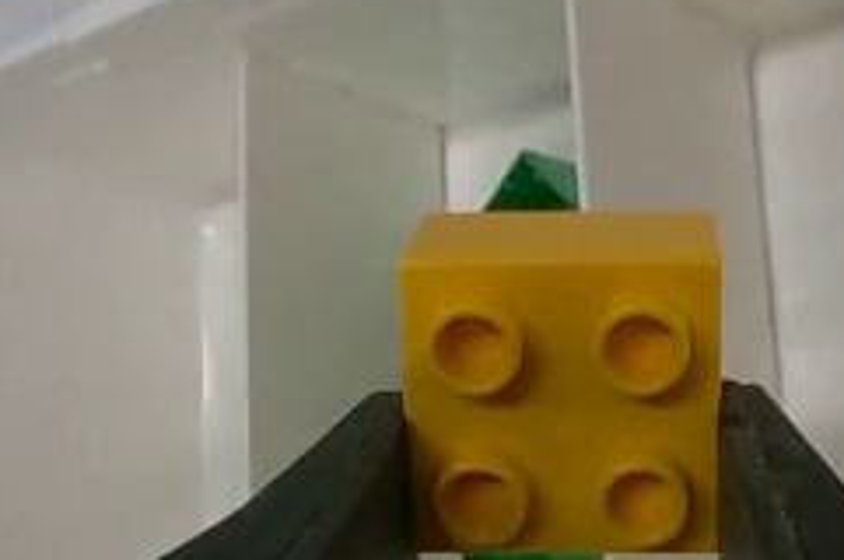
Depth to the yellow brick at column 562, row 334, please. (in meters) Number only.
0.13
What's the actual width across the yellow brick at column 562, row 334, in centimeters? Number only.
3
